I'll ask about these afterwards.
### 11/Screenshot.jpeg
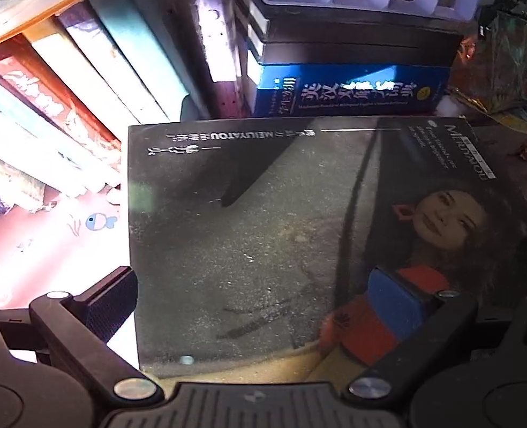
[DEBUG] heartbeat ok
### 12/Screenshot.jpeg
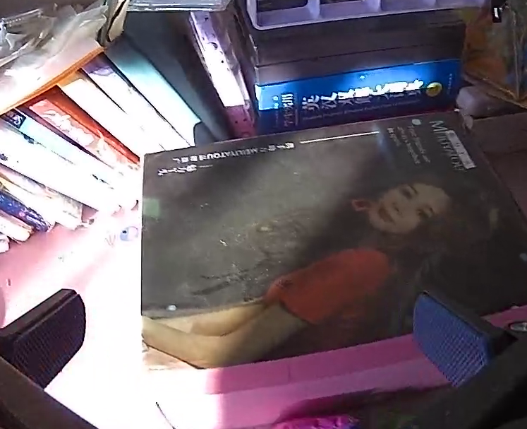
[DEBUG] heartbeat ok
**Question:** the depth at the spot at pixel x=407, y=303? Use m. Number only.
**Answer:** 0.32

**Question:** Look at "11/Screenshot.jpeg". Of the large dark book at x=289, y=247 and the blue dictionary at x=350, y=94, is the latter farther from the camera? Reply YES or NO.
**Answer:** YES

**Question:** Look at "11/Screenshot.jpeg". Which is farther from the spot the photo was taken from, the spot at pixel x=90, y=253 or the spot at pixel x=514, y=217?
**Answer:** spot at pixel x=90, y=253

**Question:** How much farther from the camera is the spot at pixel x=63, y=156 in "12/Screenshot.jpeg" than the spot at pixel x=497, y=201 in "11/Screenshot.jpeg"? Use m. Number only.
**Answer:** 0.23

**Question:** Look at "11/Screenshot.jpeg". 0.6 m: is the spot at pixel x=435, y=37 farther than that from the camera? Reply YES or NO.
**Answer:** NO

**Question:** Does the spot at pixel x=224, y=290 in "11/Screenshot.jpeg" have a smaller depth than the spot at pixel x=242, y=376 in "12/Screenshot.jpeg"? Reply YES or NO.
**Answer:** YES

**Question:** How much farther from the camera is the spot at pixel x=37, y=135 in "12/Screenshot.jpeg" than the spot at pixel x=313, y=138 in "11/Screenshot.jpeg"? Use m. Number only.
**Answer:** 0.19

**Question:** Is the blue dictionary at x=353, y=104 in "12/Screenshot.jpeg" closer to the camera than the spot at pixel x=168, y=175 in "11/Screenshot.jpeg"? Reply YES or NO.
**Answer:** NO

